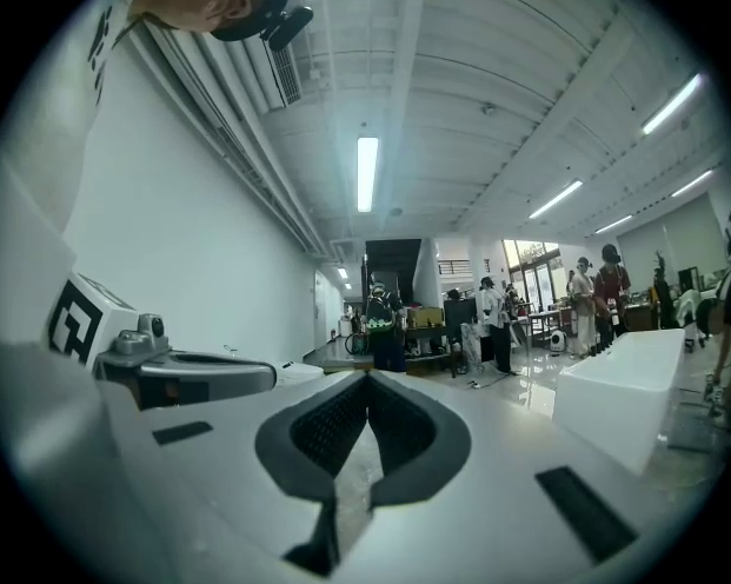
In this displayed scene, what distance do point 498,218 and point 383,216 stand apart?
8.272 ft

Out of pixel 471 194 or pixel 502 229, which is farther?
pixel 502 229

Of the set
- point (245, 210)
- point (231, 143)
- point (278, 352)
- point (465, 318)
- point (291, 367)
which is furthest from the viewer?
point (465, 318)

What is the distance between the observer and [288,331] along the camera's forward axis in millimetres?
2688

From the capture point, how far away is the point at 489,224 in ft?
10.722

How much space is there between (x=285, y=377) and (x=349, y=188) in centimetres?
249.7

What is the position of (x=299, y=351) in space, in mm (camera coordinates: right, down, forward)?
(-1188, 1079, 3026)

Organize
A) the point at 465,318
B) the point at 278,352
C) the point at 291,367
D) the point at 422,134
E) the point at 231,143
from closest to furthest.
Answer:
the point at 231,143
the point at 422,134
the point at 291,367
the point at 278,352
the point at 465,318

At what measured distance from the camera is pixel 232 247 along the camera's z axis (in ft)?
4.803

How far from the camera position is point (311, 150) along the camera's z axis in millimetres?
1540

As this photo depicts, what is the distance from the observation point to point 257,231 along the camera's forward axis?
1.879m

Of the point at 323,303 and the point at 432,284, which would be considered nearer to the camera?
the point at 432,284

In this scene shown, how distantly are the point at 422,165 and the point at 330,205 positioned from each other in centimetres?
146.3

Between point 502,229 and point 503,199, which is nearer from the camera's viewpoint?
point 503,199

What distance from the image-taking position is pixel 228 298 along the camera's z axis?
141.7 centimetres

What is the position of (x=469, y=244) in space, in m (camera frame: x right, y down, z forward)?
(2.204, -1.002, 3.372)

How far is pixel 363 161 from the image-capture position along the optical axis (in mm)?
1442

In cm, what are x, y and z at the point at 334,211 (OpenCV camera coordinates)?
(-50.6, -132.5, 273.2)

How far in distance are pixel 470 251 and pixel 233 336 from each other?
4.156 meters

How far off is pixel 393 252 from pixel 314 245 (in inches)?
69.09

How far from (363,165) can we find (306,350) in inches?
129.02

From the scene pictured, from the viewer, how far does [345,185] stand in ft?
6.686

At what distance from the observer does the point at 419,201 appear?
259.4 centimetres
